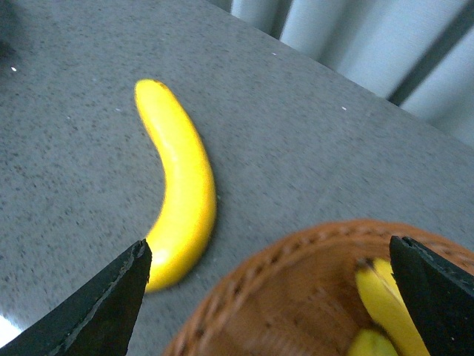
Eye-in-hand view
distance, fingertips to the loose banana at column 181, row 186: 4.9 in
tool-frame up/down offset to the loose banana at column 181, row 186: down by 1.6 in
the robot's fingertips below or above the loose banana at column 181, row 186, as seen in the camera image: below
